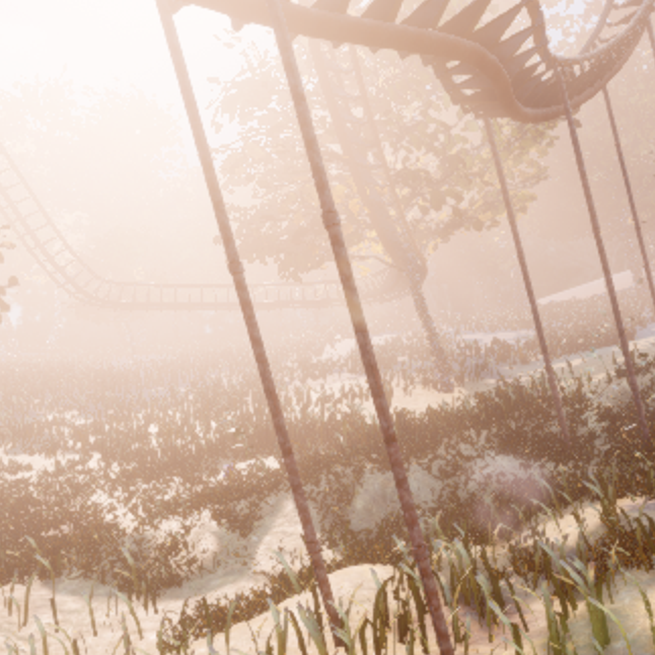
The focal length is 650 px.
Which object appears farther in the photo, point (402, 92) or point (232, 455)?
point (402, 92)

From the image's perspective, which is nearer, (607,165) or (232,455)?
(232,455)

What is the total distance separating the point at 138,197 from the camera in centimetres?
7984

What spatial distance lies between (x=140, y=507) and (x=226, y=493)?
4123 mm

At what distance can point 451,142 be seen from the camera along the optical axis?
1035 inches

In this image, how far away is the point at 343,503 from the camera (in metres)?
16.3

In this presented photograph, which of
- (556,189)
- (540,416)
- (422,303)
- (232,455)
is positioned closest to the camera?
(540,416)

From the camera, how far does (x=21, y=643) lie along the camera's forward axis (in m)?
12.5

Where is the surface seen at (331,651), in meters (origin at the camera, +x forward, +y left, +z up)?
(8.73, -0.08, -4.52)

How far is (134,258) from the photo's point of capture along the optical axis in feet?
198

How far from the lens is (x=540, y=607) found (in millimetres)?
8852

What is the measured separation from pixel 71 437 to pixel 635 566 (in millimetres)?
25870

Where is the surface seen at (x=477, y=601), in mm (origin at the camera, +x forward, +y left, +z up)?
(8732, -2149, -3915)

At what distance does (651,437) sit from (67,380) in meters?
36.6

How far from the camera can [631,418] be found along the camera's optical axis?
1871 centimetres

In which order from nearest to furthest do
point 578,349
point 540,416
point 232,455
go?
1. point 540,416
2. point 232,455
3. point 578,349

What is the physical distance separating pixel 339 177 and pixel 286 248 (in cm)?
458

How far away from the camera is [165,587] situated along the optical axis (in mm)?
13952

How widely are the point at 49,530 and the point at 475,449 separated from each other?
454 inches

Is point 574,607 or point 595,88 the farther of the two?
point 595,88

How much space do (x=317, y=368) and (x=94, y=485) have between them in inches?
780

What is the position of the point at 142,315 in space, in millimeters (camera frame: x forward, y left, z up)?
(62122, 16137, 753)

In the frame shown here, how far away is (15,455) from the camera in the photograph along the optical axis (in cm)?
2833
